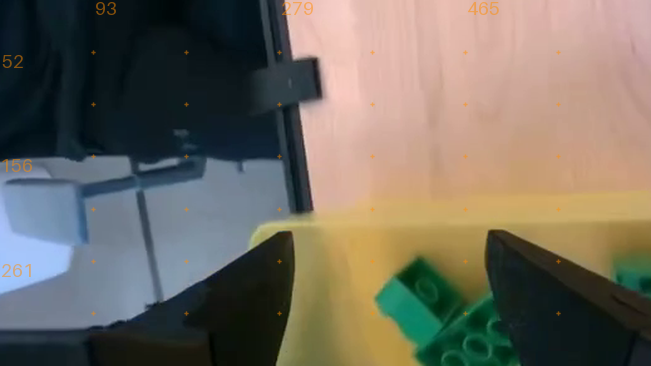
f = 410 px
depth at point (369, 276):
9.5 inches
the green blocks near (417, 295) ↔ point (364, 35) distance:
5.5 inches
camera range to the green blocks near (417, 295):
8.0 inches
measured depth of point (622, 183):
6.2 inches
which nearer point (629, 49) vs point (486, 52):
Point (629, 49)
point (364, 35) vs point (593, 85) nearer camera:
Point (593, 85)
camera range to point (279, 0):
9.8 inches
